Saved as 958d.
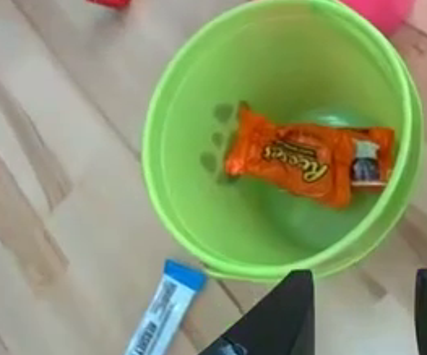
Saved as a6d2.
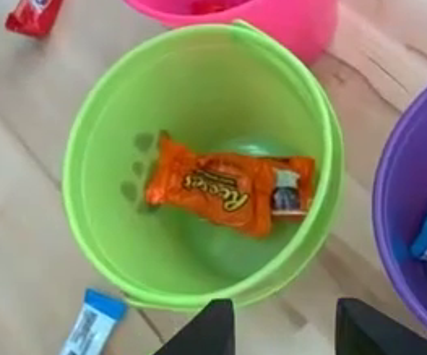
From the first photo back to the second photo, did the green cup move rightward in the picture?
no
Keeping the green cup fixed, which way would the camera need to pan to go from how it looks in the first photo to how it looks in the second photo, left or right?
right
